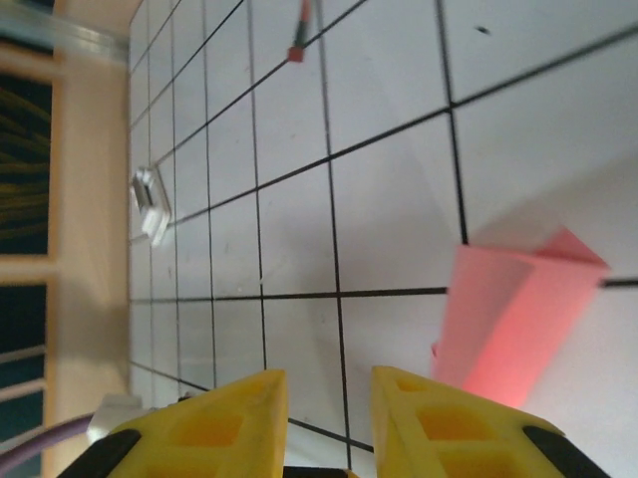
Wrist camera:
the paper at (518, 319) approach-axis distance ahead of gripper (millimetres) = 83
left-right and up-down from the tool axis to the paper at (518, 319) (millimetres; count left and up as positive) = [-93, -43]
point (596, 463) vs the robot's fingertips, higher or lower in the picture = lower
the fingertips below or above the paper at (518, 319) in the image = below
